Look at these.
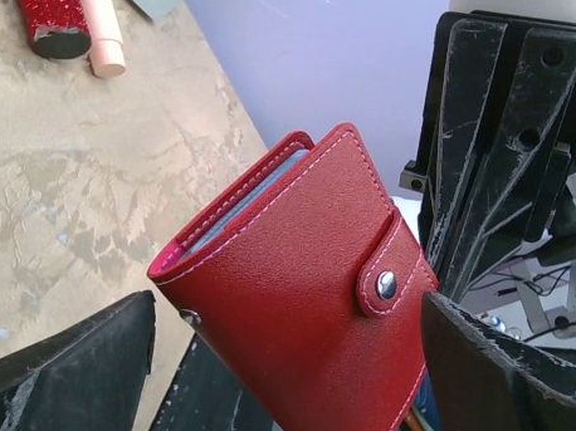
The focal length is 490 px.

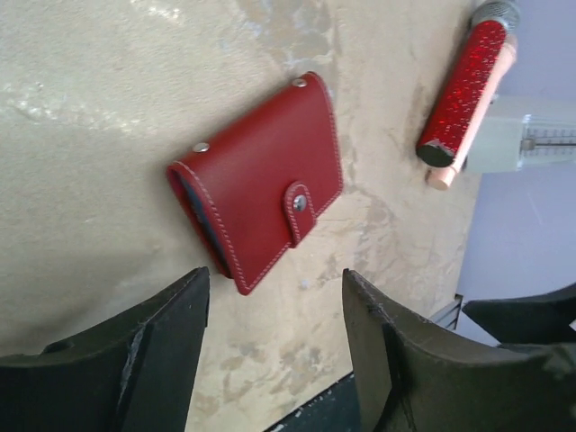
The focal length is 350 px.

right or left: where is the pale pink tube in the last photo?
right
